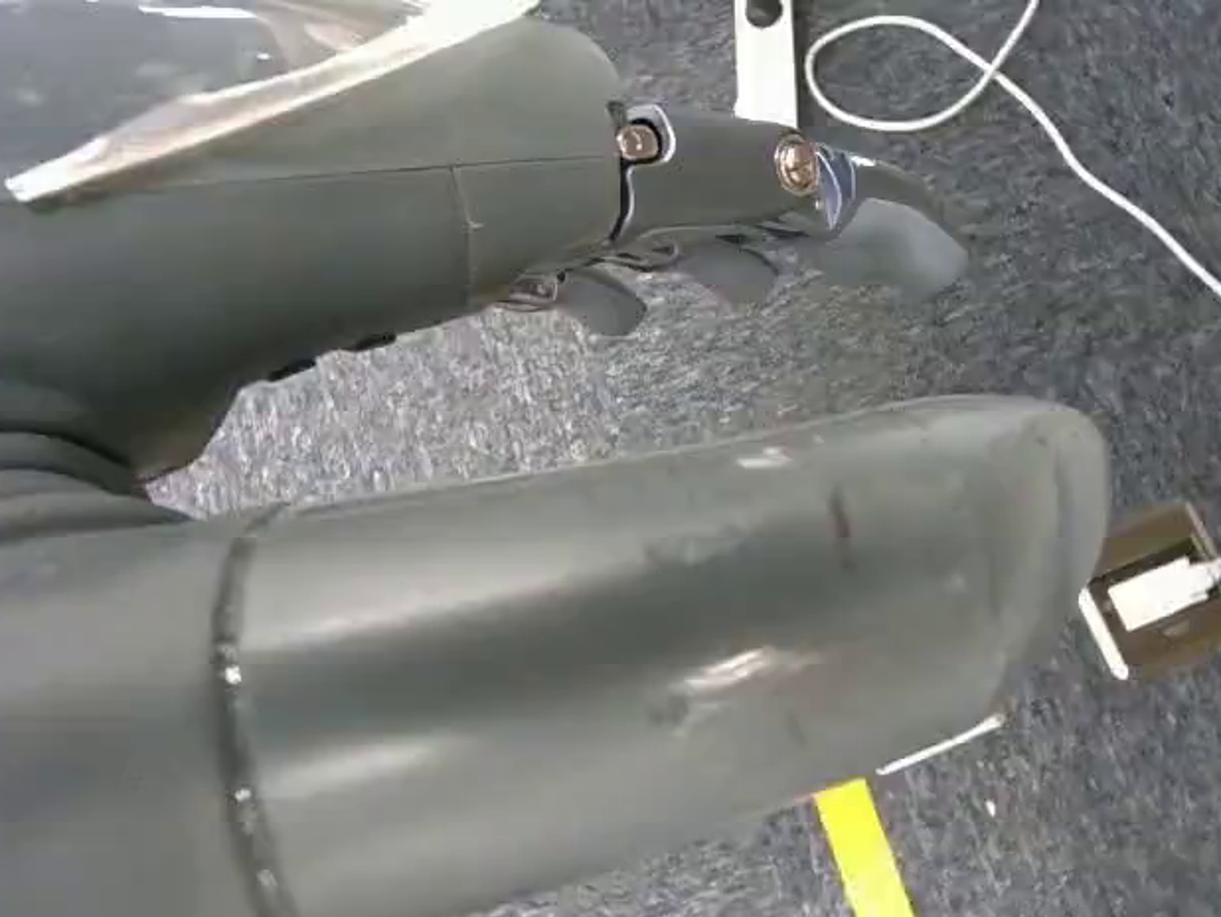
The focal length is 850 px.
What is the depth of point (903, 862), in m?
0.682
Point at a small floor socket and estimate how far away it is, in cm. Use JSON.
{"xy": [1166, 621], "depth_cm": 69.1}
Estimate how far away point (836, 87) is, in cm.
84.0
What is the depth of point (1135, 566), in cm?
70.4
